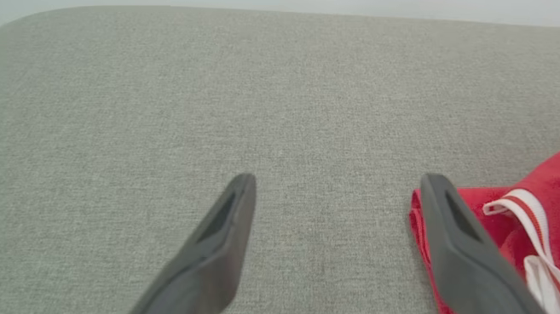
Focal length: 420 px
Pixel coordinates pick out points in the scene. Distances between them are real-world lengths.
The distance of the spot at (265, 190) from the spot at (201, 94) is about 10.7 cm.
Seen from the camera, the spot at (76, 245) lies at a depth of 23.0 cm.
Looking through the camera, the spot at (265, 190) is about 24.7 cm away.
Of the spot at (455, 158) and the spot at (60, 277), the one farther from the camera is the spot at (455, 158).
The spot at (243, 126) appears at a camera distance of 28.8 cm.
